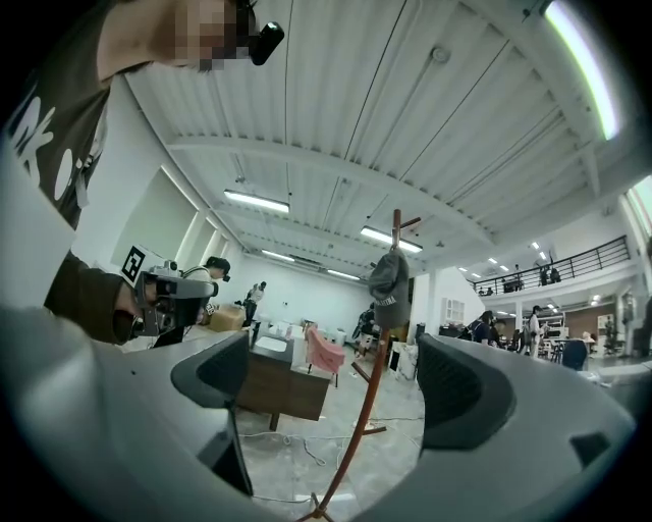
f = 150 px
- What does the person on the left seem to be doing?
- Operating a handheld device
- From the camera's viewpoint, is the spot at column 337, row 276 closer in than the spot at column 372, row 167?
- nope
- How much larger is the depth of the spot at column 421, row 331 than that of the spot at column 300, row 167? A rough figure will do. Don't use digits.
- one hundred thirty-six centimetres
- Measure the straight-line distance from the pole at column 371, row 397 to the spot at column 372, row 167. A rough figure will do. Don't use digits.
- two hundred three centimetres
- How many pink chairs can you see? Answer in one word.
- One
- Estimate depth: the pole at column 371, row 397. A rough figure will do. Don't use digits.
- forty-two centimetres
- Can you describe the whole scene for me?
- This is a wide fisheye view of a bright, white-walled indoor space with a ribbed ceiling and long strip lights. A wooden stand with headwear hanging on it is near the middle, with a desk and a pink chair behind it. A person leans in at the left beside a handheld device, and more people are in the background near a railed balcony.
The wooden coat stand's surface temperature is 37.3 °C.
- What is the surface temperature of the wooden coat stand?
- The wooden coat stand's surface temperature is 37.3 °C.
